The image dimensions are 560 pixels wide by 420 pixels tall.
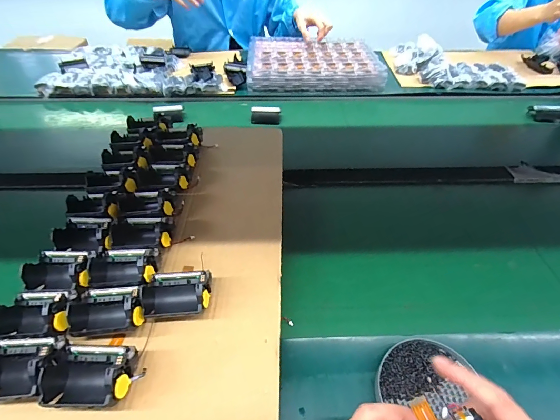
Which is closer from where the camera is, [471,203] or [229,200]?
[229,200]

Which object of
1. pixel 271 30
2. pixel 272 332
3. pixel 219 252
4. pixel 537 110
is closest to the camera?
pixel 272 332

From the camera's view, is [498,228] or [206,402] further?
[498,228]

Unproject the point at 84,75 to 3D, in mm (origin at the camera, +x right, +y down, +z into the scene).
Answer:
(-504, -347, 837)

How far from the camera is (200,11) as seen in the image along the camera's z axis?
1.07 meters

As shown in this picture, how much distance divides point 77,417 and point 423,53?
110.4cm

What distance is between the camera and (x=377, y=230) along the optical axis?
0.63 metres

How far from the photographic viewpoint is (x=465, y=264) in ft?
1.62

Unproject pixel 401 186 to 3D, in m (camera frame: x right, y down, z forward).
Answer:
(0.236, -0.046, 0.632)

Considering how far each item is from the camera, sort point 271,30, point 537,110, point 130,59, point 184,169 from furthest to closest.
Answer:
point 271,30
point 130,59
point 537,110
point 184,169

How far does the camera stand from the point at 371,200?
0.64 meters

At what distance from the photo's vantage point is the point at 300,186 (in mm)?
620

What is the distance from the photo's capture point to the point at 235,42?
1.19 m

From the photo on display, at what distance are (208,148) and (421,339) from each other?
0.45 m

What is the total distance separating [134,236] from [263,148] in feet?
0.89

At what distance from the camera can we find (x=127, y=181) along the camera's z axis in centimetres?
48.8

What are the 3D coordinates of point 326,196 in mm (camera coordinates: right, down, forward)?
(91, -27, 630)

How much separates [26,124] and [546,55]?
1542 millimetres

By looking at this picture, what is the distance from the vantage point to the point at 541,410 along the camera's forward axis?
353 millimetres

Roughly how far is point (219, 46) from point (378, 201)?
894 mm

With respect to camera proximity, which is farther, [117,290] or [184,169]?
[184,169]

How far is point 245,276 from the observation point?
0.41 metres

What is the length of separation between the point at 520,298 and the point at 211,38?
1.16 metres
